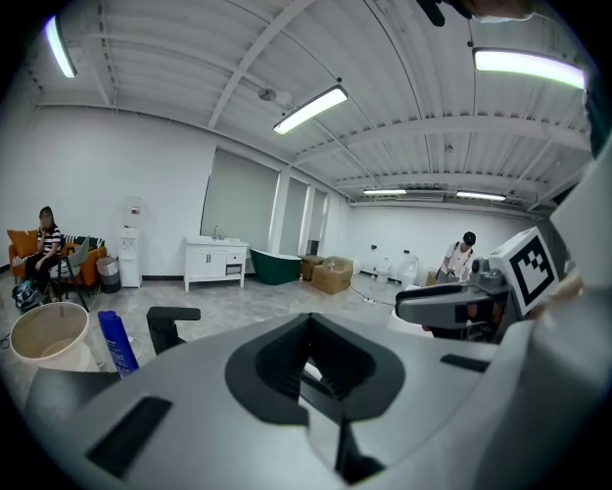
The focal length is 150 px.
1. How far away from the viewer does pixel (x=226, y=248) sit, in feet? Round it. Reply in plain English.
From where the picture was taken, pixel (x=226, y=248) is about 7 feet away.
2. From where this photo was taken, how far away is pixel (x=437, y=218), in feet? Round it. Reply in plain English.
Pixel (x=437, y=218) sits 11 feet from the camera.
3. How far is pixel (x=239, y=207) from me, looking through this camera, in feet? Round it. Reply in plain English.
In camera coordinates, pixel (x=239, y=207) has a depth of 9 feet.
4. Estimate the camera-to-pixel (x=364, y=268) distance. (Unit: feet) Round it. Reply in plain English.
The depth of pixel (x=364, y=268) is 16 feet.
